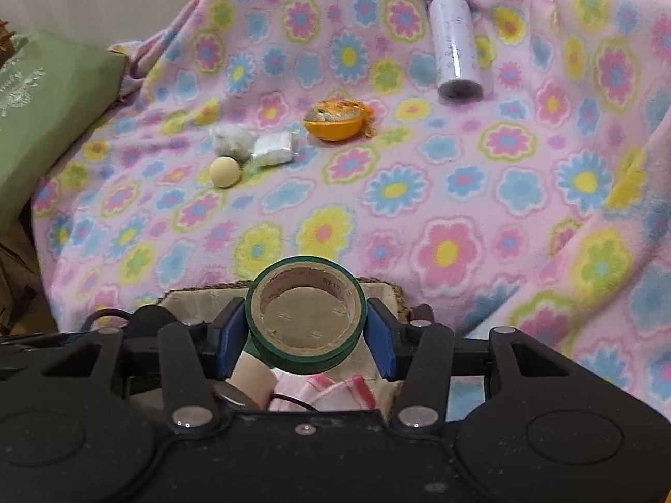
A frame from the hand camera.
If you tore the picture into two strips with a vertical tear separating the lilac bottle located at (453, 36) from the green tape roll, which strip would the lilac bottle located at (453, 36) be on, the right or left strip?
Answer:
right
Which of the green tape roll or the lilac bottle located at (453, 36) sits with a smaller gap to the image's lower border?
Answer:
the green tape roll
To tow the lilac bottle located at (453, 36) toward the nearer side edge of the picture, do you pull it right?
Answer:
yes
